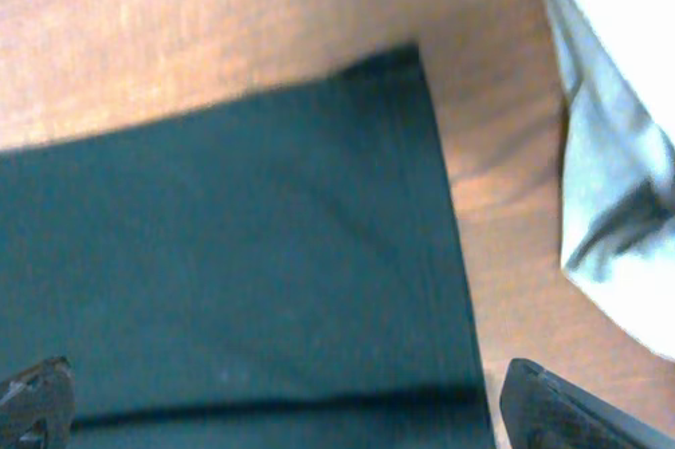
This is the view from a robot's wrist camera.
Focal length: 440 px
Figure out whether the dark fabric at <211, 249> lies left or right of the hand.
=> left
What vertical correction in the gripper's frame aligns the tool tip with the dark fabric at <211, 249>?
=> down 0.045 metres
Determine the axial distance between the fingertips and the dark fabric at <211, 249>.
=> about 0.160 metres
